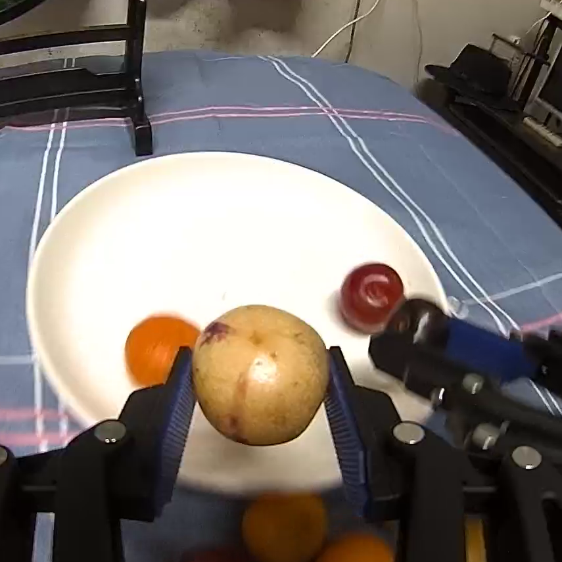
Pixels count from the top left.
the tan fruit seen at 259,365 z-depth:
0.105 m
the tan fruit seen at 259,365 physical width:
0.038 m
